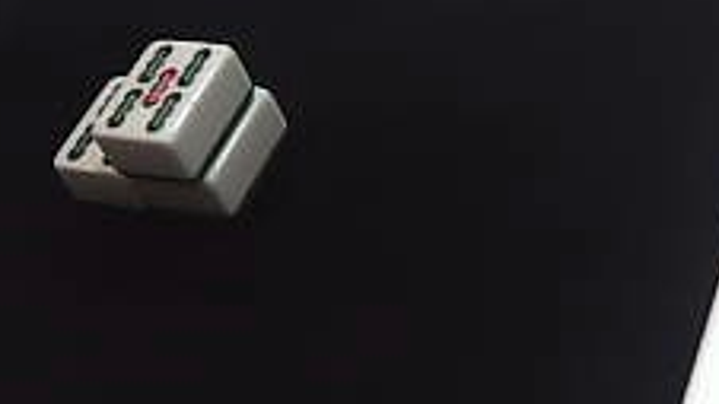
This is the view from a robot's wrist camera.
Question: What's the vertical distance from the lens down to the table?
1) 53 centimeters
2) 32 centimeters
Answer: 2) 32 centimeters

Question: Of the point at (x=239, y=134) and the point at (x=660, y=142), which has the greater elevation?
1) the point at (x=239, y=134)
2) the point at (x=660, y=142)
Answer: 1) the point at (x=239, y=134)

